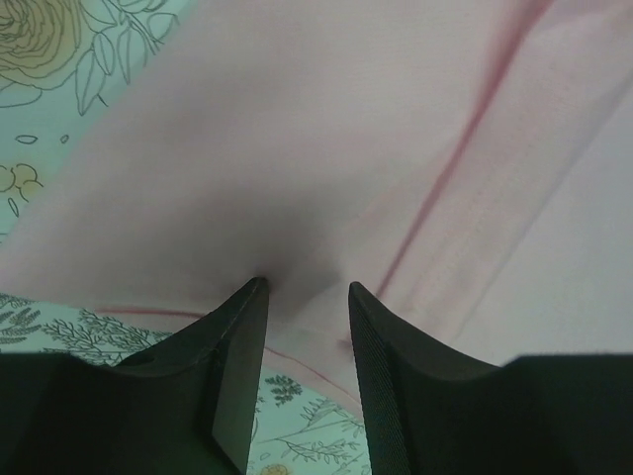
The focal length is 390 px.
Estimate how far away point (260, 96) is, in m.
0.12
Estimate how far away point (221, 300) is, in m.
0.16
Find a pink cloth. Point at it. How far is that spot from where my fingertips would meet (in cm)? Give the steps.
Where the fingertips would meet: at (305, 288), depth ≈ 14.9 cm
Pink cloth: at (311, 145), depth ≈ 13.5 cm
Ahead = object depth - fingertip depth = 13.5 - 14.9 = -1.4 cm
Right of the fingertips ≈ 0.2 cm
Down from the fingertips ≈ -5.1 cm
Straight-line distance = √(ahead² + right² + down²) = √((-1.4)² + 0.2² + (-5.1)²) = 5.3 cm
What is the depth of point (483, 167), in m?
0.15
